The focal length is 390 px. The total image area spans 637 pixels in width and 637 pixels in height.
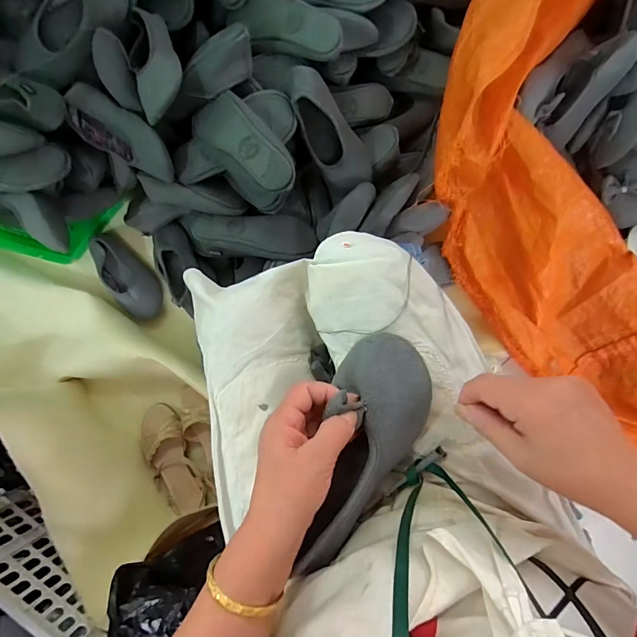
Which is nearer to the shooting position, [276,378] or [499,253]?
[276,378]

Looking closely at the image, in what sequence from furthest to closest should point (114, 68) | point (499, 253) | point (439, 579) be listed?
1. point (499, 253)
2. point (114, 68)
3. point (439, 579)

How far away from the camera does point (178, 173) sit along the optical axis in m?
0.71

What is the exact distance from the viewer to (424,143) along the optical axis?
79.7 cm

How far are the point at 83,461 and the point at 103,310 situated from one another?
316 mm

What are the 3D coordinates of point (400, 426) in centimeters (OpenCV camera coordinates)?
(6.9, 9.2, 32.8)

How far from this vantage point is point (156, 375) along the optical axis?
933 millimetres

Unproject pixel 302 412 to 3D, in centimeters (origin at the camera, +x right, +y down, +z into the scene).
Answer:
(-1.3, 7.7, 31.7)

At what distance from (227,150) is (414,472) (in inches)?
21.99

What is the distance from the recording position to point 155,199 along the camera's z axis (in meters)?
0.76

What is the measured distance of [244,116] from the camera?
0.62 metres

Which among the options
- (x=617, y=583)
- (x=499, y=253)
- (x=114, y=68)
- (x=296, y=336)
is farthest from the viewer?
(x=499, y=253)

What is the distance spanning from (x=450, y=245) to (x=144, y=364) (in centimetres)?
73.3

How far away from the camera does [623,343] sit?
2.359 feet

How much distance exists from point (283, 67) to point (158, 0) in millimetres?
256

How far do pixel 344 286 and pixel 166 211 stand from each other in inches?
21.96

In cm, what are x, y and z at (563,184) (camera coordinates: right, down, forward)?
(42.6, -23.2, 66.8)

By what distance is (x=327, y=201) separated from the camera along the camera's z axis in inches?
31.16

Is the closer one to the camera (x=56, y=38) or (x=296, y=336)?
(x=296, y=336)

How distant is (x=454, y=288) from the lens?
778mm

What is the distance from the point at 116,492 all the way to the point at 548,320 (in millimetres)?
914

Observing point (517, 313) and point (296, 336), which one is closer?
point (296, 336)

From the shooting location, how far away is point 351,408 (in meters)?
0.32
